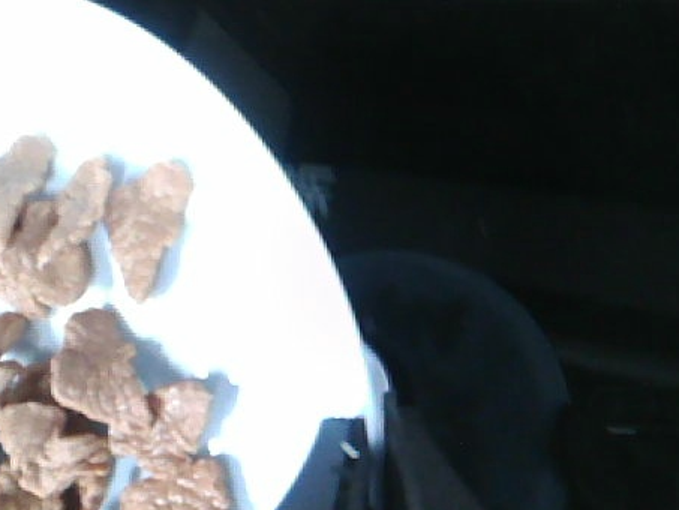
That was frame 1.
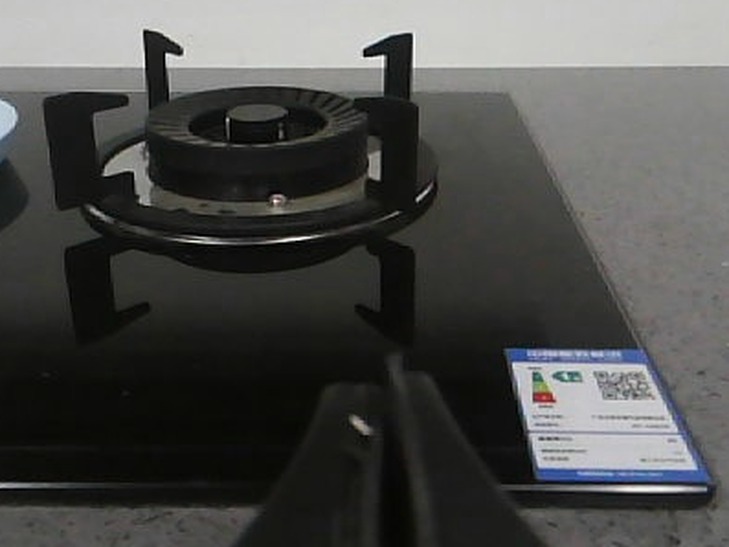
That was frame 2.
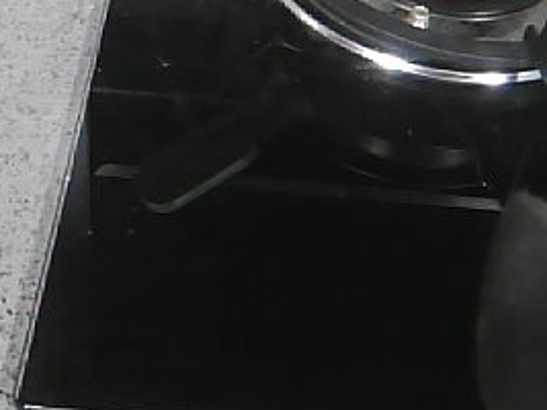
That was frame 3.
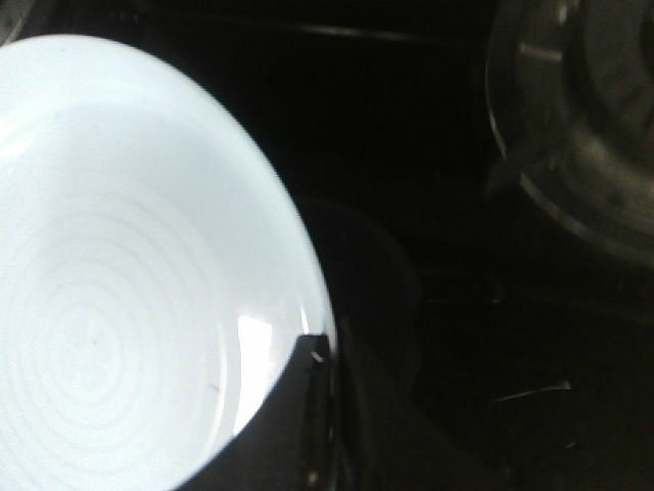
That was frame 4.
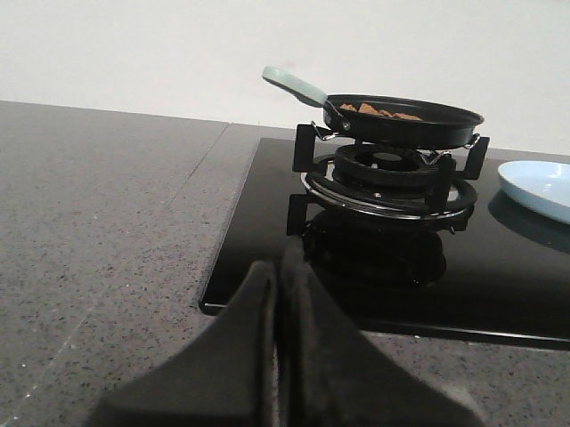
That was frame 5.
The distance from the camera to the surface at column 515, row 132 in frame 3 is forty centimetres.
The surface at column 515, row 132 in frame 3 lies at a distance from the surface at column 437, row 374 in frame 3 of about twelve centimetres.
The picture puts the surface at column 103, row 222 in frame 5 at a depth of thirty-five centimetres.
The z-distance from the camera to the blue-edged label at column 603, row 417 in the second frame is twenty-seven centimetres.
